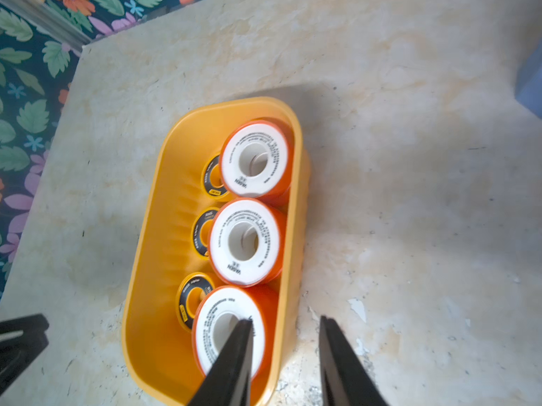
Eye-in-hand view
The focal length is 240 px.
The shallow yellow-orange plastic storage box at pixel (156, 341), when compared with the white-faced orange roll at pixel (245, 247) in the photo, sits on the left.
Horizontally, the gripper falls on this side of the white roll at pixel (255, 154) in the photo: right
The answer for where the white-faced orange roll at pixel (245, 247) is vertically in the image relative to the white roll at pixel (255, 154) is down.
